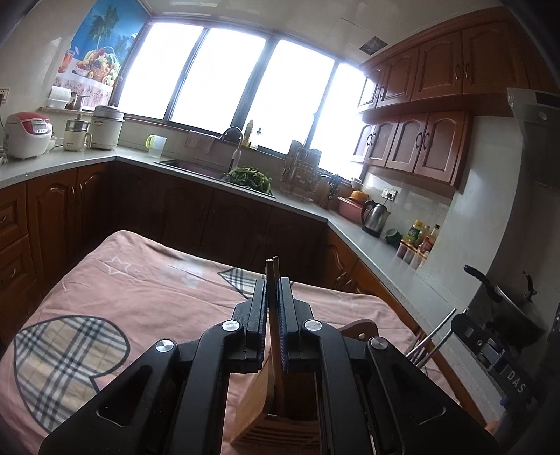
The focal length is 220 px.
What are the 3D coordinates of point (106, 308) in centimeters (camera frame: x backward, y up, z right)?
(-24.8, -12.3, -25.3)

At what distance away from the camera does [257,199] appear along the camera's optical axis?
1241 mm

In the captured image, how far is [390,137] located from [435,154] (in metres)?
0.49

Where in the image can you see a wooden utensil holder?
[261,413]

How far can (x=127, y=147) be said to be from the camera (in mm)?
1458

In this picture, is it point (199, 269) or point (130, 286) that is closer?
point (130, 286)

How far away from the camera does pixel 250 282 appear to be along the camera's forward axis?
1.595 ft

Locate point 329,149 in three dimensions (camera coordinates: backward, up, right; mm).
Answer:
(-1913, 765, 569)

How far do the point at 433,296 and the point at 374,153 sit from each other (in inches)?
45.39

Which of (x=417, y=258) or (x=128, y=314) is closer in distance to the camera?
(x=128, y=314)

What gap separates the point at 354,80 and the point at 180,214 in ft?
6.72

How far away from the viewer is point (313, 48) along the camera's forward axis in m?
1.50

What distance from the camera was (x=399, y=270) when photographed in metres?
0.82

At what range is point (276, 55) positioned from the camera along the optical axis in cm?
156.0

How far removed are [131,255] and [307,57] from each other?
86.46 inches

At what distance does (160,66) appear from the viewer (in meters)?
1.45

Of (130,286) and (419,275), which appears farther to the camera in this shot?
(419,275)

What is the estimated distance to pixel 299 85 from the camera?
5.548ft

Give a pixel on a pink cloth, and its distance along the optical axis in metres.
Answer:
(147,301), 0.309 metres
